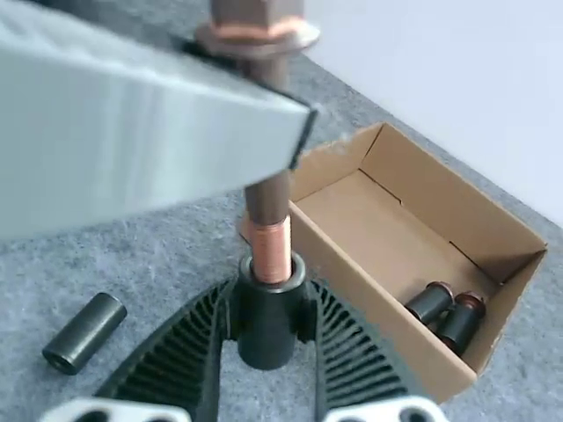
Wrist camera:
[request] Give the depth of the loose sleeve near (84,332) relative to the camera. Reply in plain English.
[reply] Looking through the camera, the loose sleeve near (84,332) is about 177 millimeters away.
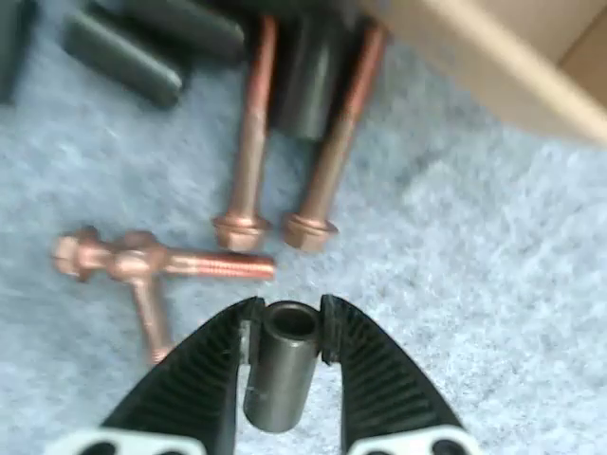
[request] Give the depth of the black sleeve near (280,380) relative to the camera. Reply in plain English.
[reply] Looking through the camera, the black sleeve near (280,380) is about 114 millimeters away.
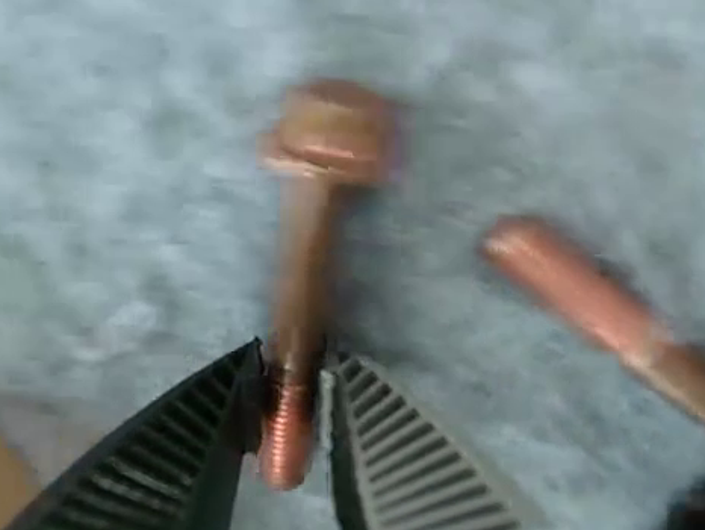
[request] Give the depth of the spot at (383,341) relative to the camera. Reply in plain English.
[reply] Looking through the camera, the spot at (383,341) is about 118 millimeters away.
